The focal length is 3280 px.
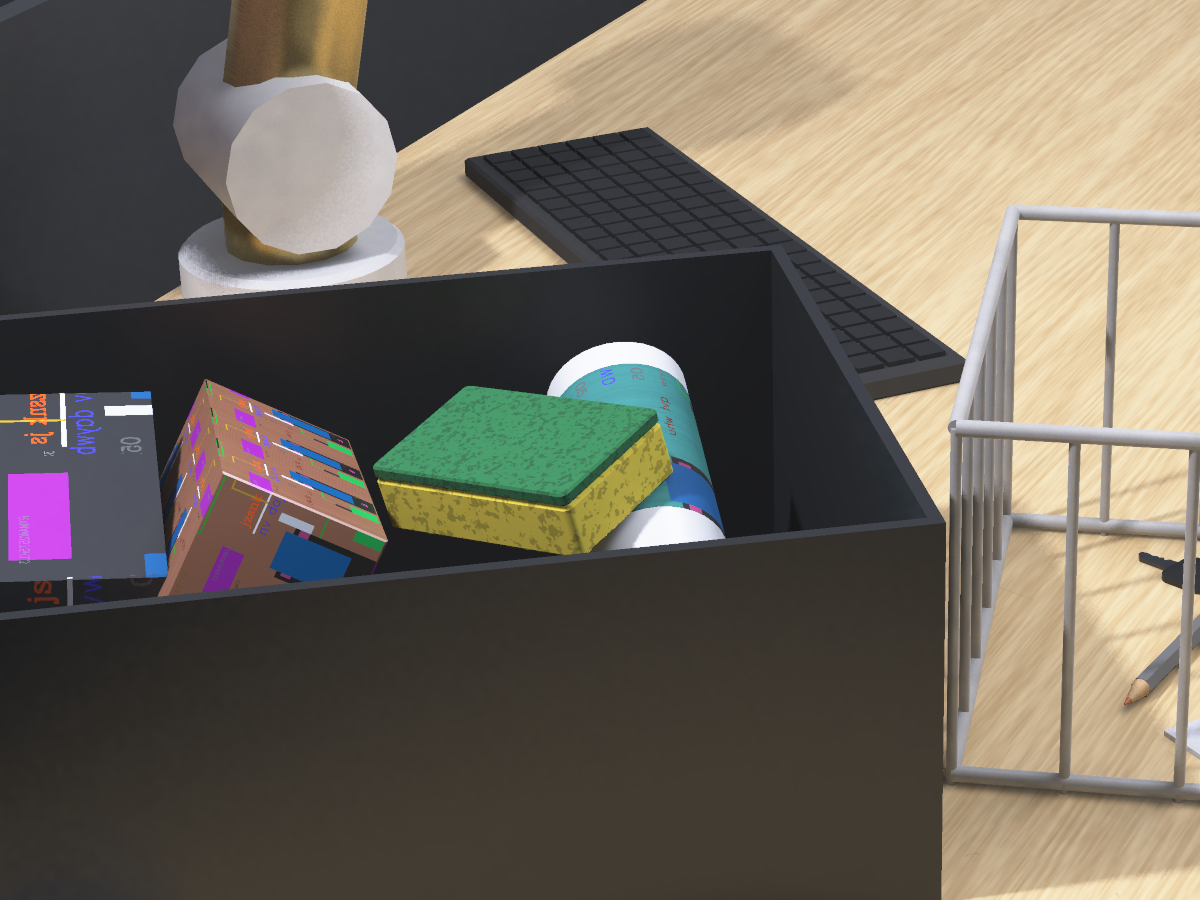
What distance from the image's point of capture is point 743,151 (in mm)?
2144

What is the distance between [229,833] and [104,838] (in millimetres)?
47

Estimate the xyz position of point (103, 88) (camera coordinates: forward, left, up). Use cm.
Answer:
(218.6, 33.1, 24.1)

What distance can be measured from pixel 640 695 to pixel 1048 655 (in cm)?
31.3

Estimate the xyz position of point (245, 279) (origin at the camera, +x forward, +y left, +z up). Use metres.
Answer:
(1.874, 0.203, 0.097)

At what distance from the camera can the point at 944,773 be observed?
1.410m

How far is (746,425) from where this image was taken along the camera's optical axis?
5.094 feet

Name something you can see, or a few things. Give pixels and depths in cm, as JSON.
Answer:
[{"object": "box", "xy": [262, 500], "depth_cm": 126.4}]

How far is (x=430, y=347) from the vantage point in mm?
1510

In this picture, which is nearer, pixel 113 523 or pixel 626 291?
pixel 113 523

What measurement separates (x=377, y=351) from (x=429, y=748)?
29.7 cm

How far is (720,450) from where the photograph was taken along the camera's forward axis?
155.6cm

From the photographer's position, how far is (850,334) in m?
1.820

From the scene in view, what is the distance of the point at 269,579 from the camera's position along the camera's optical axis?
127.0 centimetres

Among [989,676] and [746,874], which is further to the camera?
[989,676]

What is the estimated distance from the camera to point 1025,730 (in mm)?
1450

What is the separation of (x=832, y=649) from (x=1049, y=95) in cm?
103.0

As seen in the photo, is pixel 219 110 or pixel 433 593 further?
pixel 219 110
